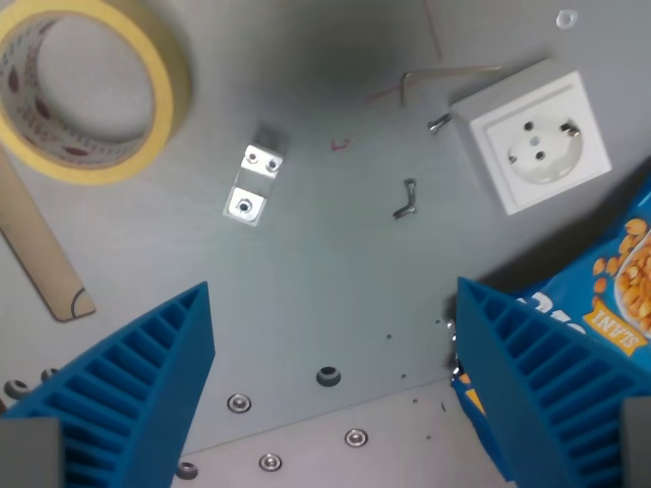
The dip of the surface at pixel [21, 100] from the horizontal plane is 88 deg.
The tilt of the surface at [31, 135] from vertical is 3 deg.
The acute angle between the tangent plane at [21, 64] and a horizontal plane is 87 deg.
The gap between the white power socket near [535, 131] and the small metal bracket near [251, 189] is 10.2 cm.
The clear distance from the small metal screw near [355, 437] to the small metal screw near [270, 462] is 5.3 cm.
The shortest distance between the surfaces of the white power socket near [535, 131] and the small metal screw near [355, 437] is 21.4 cm.
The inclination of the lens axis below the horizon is 66 deg.
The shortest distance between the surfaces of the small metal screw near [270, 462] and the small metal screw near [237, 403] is 4.3 cm.
